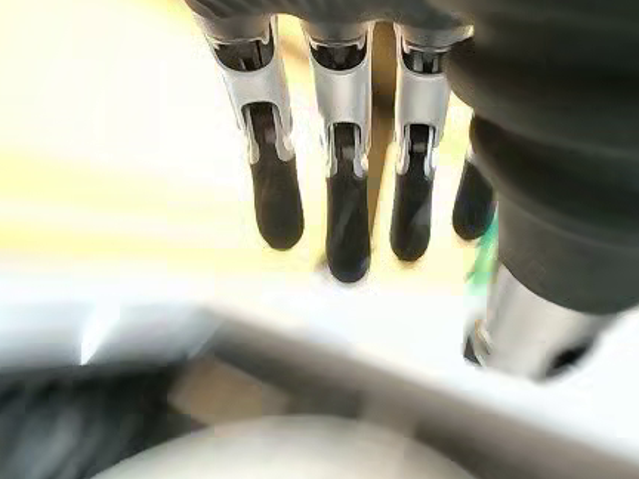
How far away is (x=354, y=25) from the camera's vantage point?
0.380 feet

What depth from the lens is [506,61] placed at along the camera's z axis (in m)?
0.059

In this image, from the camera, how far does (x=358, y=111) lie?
0.150 meters

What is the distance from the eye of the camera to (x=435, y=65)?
136mm

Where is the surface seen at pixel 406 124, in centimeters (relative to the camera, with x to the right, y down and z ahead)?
(2.9, -3.8, 15.1)

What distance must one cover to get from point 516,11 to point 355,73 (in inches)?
3.59

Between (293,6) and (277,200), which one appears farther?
(277,200)

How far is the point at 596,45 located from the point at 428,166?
0.105 m

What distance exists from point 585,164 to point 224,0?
76mm

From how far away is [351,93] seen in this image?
0.145 m

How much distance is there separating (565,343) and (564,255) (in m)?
0.042

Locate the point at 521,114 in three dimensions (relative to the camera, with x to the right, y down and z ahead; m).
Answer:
(0.027, -0.017, 0.060)

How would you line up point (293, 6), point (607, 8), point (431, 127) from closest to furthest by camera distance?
point (607, 8) → point (293, 6) → point (431, 127)

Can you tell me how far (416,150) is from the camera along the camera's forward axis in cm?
15.3

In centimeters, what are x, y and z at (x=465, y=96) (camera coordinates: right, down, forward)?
(2.2, -2.2, 6.8)

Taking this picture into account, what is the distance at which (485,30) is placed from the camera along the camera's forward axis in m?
0.059

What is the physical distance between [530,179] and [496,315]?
5.9cm

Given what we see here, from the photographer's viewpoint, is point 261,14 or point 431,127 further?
point 431,127

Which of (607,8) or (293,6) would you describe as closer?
(607,8)

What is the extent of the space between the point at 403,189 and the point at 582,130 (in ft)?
0.349

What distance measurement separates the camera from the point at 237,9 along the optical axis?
3.94 inches

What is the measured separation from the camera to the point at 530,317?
0.102 m

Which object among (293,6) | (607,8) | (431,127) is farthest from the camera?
(431,127)
